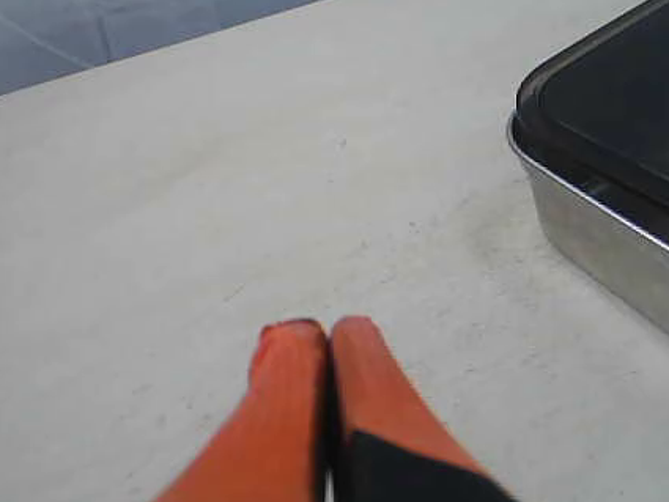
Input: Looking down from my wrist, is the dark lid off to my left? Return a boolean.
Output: False
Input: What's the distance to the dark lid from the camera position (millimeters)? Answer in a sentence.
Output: The distance between the lens and the dark lid is 311 millimeters.
